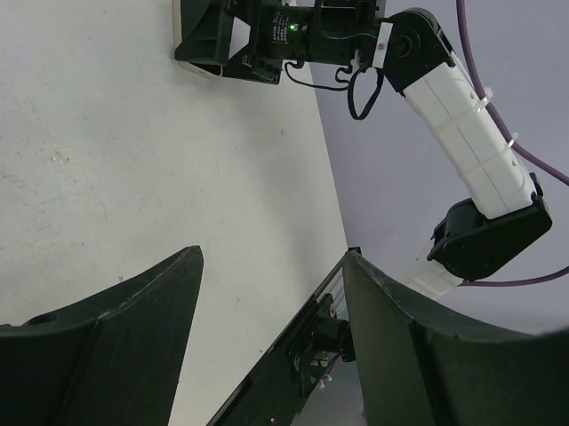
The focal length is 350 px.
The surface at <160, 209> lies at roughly 40 cm from the camera.
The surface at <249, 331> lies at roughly 52 cm from the camera.
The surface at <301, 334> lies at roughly 62 cm from the camera.
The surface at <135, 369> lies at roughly 9 cm from the camera.
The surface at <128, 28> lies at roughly 38 cm from the camera.
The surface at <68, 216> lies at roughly 31 cm from the camera.
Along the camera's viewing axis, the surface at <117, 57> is 36 cm out.
